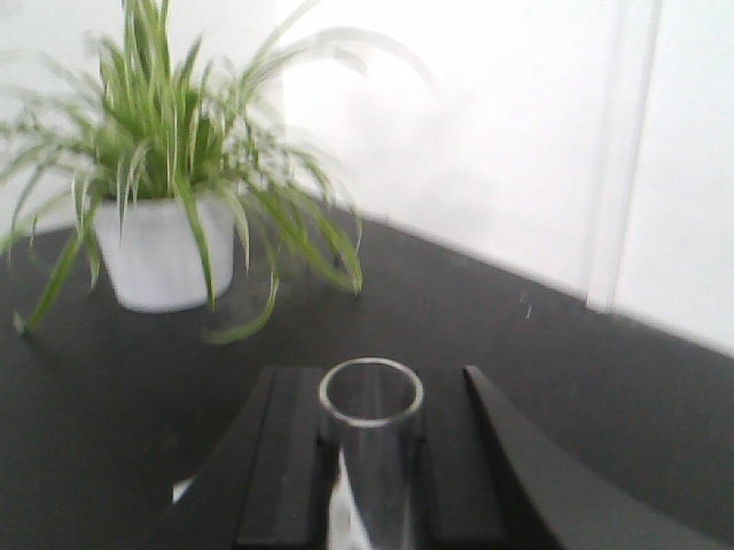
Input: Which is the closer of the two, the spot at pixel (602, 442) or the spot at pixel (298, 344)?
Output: spot at pixel (602, 442)
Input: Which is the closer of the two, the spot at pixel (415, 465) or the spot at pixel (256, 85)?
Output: spot at pixel (415, 465)
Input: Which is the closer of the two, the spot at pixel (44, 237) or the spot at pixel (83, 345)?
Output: spot at pixel (83, 345)
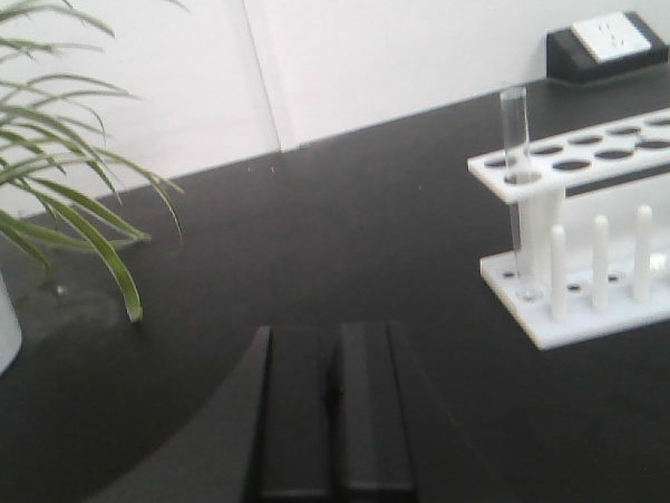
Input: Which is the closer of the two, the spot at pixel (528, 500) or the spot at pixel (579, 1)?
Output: spot at pixel (528, 500)
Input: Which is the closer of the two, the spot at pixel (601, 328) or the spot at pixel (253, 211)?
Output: spot at pixel (601, 328)
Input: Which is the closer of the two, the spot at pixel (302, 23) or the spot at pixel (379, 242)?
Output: spot at pixel (379, 242)
